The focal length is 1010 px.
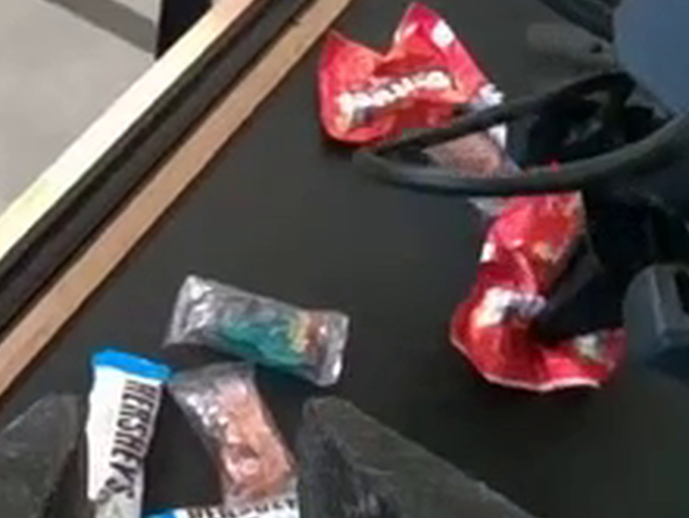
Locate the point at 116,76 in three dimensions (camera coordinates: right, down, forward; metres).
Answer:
(-0.395, -0.318, 1.723)

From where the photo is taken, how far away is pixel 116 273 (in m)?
0.457

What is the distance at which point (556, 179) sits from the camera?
34.0cm

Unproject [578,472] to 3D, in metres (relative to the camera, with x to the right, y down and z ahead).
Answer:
(0.092, 0.088, 0.446)

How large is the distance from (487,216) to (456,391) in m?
0.099

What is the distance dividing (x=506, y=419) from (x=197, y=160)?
18.8 centimetres

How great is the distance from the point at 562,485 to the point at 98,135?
0.872ft

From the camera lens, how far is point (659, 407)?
1.555 feet

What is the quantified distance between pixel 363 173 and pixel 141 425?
182 mm

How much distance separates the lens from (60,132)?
5.322ft

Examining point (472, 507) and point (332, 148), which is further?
point (332, 148)

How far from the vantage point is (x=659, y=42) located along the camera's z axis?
1.032ft

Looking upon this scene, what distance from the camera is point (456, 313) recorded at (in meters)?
0.469

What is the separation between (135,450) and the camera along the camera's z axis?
0.393 m

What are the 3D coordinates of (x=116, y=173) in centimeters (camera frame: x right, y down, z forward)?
(-10.9, -4.1, 47.6)

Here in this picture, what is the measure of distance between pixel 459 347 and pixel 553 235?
0.243 ft

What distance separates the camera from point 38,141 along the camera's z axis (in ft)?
5.262

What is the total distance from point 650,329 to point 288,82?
0.858 feet

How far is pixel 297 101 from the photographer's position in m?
0.541
